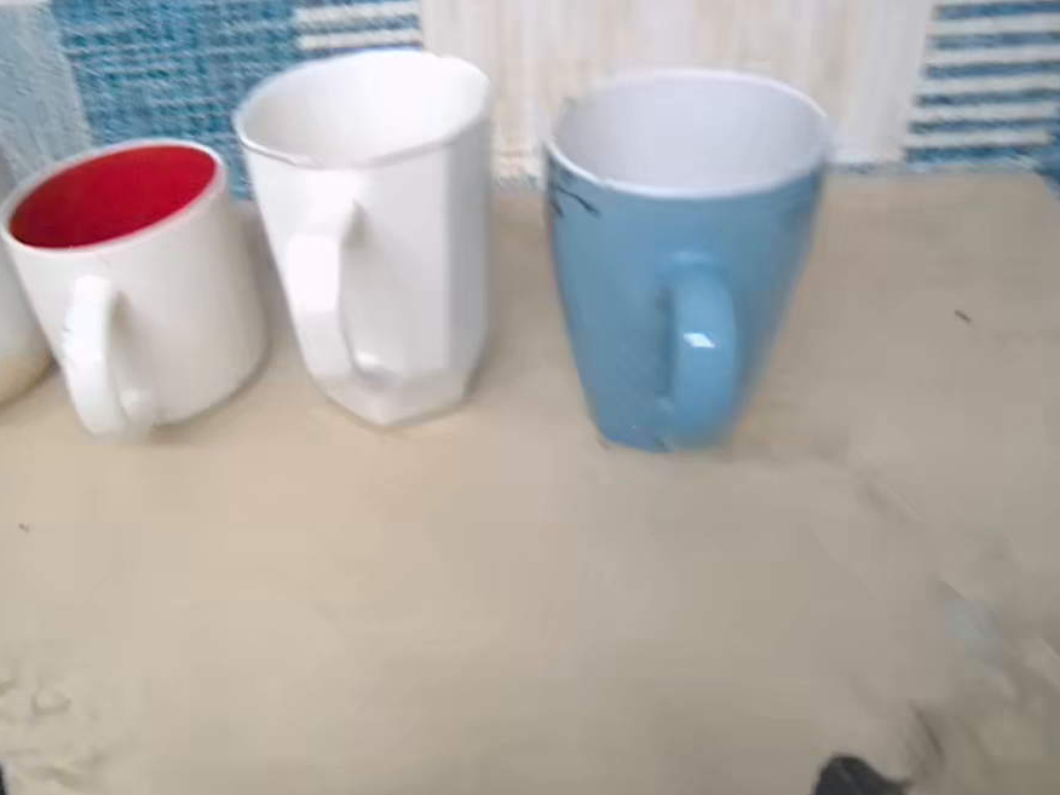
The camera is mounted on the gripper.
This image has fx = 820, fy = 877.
<question>which direction does the blue mug at (692, 270) need to be dragged to reach the white faceted mug at (345, 199), right or left?</question>
<answer>left</answer>
<question>From the viewpoint of the camera, is the red-lined mug at (144, 294) to the right or left of the white faceted mug at (345, 199)?</question>
<answer>left</answer>
<question>Is the blue mug at (692, 270) narrow enough for gripper fingers that max out at 200 millimeters? (Y/N)</question>
<answer>Y</answer>
